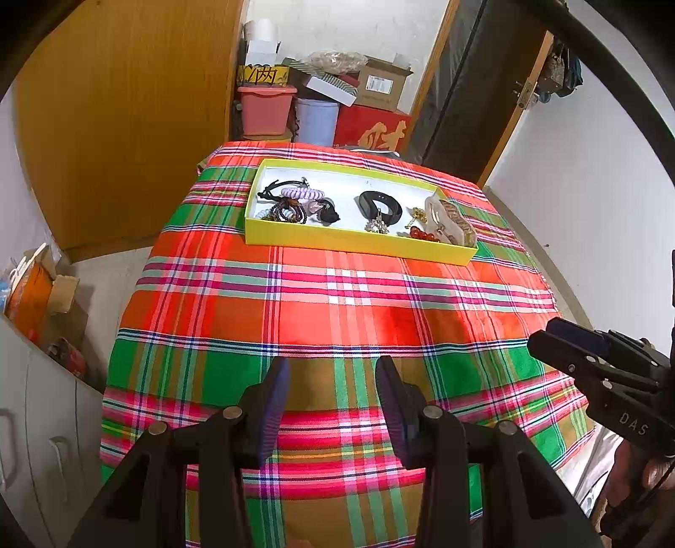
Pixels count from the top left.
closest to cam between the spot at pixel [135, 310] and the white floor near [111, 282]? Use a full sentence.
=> Of the spot at pixel [135, 310] and the white floor near [111, 282], the lower depth value goes to the spot at pixel [135, 310].
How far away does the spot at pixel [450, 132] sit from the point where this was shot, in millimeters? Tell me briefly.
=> The spot at pixel [450, 132] sits 1566 mm from the camera.
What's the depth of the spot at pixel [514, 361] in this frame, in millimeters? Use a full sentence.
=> In camera coordinates, the spot at pixel [514, 361] has a depth of 236 mm.
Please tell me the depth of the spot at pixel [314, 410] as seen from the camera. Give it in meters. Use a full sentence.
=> The z-distance from the camera to the spot at pixel [314, 410] is 0.173 m.
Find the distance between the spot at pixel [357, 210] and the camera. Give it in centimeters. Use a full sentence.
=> In camera coordinates, the spot at pixel [357, 210] has a depth of 33.0 cm.
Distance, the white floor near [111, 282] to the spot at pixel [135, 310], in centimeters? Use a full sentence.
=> The spot at pixel [135, 310] lies at a distance from the white floor near [111, 282] of about 83.5 cm.
